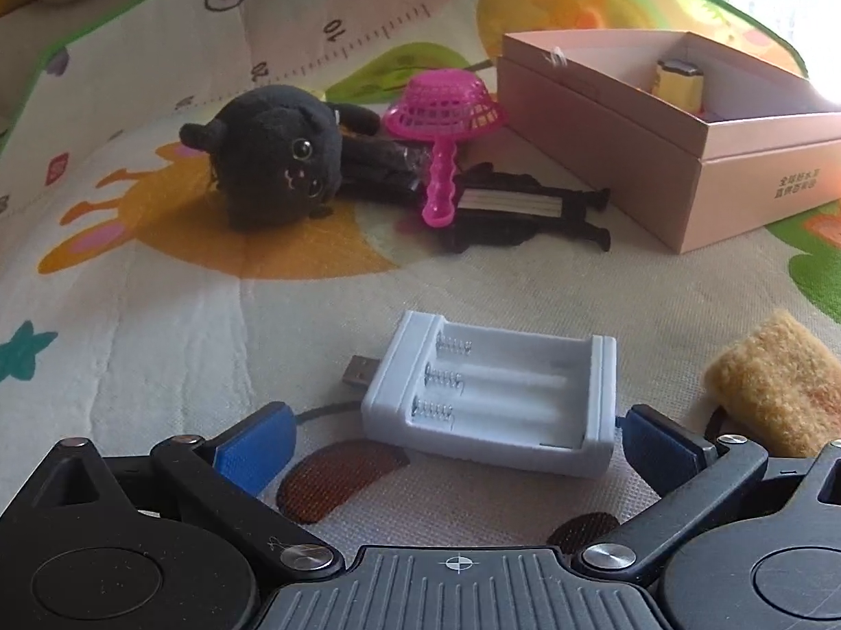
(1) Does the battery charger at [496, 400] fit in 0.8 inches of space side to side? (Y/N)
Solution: N.
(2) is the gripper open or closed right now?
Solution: it's open
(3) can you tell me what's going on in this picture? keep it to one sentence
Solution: a gripper is reaching toward a white battery charger on a colourful cartoon mat, with a black plush toy, a pink plastic basket-shaped toy and a pink box behind it.
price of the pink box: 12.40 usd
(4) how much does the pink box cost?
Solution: 12.40 usd
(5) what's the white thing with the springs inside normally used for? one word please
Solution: charging
